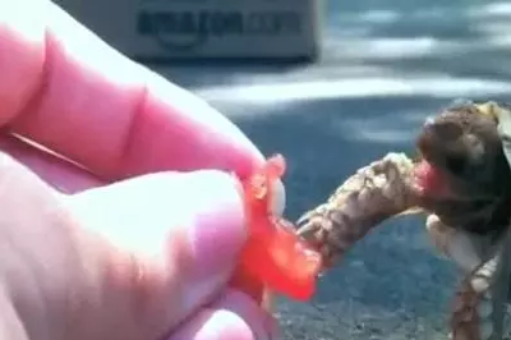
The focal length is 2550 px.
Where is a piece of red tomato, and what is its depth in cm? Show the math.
Position in the image: (274, 244)
Opposite edges: (259, 170), (284, 294)
Size in the image = √((284 − 259)² + (294 − 170)²) = 126 px
True size ≈ 1.8 cm
Distance from the camera = focal length × true size ÷ size in the image = 2550 × 1.8 ÷ 126 = 36.4 cm
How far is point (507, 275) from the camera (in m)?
0.351
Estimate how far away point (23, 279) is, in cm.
30.2
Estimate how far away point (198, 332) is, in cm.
34.5
